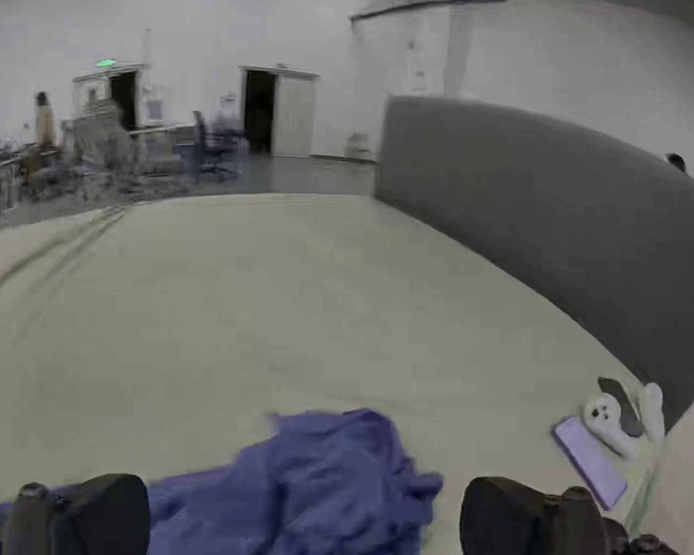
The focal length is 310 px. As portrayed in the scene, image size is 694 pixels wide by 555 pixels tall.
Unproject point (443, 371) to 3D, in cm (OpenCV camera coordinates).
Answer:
(15.3, 14.0, 45.2)

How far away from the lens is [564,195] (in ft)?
2.39

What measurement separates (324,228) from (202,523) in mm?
845

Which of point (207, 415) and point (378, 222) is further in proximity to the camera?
point (378, 222)

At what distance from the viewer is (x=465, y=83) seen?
633.3 cm

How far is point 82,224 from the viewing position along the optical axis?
2.508 feet

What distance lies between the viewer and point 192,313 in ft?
1.52

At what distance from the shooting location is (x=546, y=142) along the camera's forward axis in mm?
746

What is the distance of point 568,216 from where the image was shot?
72.6 cm

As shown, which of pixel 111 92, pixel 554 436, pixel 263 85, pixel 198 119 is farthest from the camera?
pixel 263 85

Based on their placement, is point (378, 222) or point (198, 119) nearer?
point (378, 222)

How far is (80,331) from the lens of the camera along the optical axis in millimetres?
368

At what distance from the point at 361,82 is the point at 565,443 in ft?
26.22

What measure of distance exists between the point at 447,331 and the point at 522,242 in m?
0.52

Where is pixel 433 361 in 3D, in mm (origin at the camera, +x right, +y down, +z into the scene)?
(140, 128, 470)

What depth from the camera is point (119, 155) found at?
2591 millimetres

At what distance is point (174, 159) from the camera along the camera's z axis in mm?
2816

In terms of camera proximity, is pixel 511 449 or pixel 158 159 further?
pixel 158 159

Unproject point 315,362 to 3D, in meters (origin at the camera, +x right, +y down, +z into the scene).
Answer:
(-0.042, 0.118, 0.419)

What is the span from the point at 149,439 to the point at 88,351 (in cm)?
20.1

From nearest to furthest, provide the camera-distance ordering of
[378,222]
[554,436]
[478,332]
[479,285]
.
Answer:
[554,436], [478,332], [479,285], [378,222]

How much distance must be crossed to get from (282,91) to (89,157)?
4.58 meters

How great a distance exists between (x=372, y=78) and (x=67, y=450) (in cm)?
829.1
